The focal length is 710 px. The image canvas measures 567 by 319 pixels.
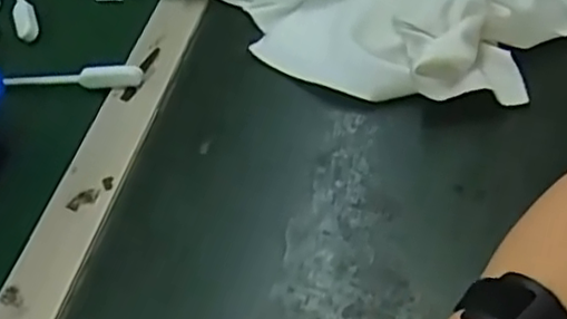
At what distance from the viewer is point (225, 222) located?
1.484 ft

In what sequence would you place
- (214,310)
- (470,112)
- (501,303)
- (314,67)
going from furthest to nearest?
(314,67) > (470,112) > (214,310) > (501,303)

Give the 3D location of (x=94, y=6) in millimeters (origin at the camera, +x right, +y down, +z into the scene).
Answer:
(-155, -129, 617)

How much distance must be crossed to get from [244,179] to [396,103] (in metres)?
0.115

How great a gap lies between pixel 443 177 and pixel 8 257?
30.9 cm

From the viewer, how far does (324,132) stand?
0.490 meters

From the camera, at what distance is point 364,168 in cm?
46.5

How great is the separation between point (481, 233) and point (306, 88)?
0.165 m

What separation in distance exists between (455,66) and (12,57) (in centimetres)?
34.9

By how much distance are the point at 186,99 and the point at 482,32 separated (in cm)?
21.8

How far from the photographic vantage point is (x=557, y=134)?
18.07 inches

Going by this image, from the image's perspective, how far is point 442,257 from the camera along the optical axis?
0.420 meters

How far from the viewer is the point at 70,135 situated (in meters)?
0.546

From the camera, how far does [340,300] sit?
1.348 feet

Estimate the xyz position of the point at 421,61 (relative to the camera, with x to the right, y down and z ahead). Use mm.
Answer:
(94, -66, 473)

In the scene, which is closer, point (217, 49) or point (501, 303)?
point (501, 303)

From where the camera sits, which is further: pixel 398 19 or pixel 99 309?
pixel 398 19

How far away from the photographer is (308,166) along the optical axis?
47.7 centimetres

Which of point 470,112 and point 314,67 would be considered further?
point 314,67

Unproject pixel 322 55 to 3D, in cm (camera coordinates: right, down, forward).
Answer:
(2.9, -7.7, 52.2)

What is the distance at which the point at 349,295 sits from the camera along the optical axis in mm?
412

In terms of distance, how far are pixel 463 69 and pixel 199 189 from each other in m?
0.193

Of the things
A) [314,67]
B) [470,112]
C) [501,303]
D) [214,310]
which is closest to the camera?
[501,303]
